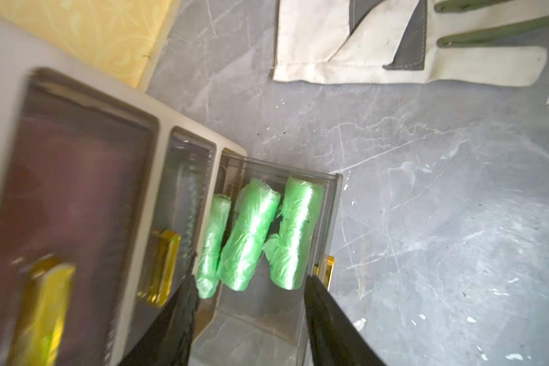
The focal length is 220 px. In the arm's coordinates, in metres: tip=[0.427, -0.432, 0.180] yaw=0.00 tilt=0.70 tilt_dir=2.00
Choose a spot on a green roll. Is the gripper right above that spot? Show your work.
Green roll: pixel (259, 199)
Spot straight below the gripper: (290, 239)
Gap right in the image ~ -0.031 m
Gap up in the image ~ 0.036 m
Image right, in the arm's axes = (cos(yaw), sin(yaw)) = (cos(0.00), sin(0.00)) = (1.000, 0.000)
Image up, in the arm's axes = (-sin(yaw), cos(yaw)) = (0.000, 1.000)
Move = gap right * image right + gap up * image up = -0.031 * (1.000, 0.000) + 0.036 * (0.000, 1.000) = (-0.031, 0.036) m
Goal = tip + move = (0.427, -0.432) + (-0.031, 0.036) = (0.396, -0.396) m
Distance to move = sqrt((-0.031)**2 + 0.036**2) = 0.048 m
Lined up (within 0.02 m)? 0.048 >= 0.02, so no
